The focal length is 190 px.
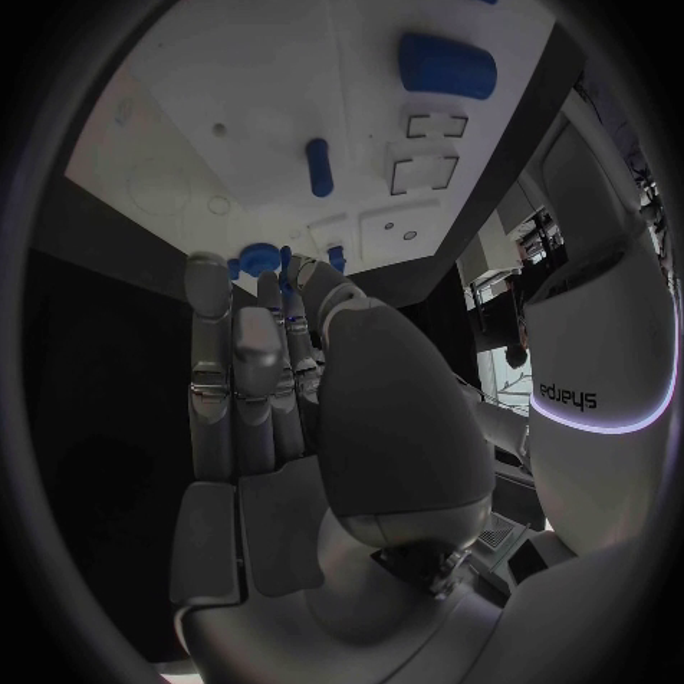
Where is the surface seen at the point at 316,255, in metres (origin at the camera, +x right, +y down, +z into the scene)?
(-0.038, -0.108, 0.286)

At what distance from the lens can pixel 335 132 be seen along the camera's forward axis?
11.3 centimetres

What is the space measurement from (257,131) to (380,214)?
0.549ft

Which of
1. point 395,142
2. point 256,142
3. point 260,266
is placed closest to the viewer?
point 256,142

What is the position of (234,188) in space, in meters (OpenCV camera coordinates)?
(-0.093, -0.108, 0.133)

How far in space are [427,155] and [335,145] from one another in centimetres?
8.6

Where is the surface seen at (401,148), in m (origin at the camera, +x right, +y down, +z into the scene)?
(0.054, -0.137, 0.135)

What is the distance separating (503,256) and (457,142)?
1657 millimetres

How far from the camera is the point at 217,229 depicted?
6.95 inches

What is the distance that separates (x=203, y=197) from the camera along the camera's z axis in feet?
0.44

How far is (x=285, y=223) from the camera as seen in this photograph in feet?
0.68

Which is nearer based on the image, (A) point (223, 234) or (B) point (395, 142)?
(B) point (395, 142)

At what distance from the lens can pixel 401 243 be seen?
0.30 m

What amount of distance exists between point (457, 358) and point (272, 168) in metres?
1.63

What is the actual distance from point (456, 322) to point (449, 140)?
153.2 centimetres

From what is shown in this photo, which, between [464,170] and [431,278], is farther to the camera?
[431,278]

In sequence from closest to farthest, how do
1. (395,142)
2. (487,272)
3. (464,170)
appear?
1. (395,142)
2. (464,170)
3. (487,272)

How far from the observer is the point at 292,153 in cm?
11.9

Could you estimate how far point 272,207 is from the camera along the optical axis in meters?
0.17

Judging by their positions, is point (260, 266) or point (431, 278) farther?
point (431, 278)

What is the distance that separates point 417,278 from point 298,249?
35.3cm

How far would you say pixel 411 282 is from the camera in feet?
1.69

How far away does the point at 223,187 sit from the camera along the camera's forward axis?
13.5 centimetres
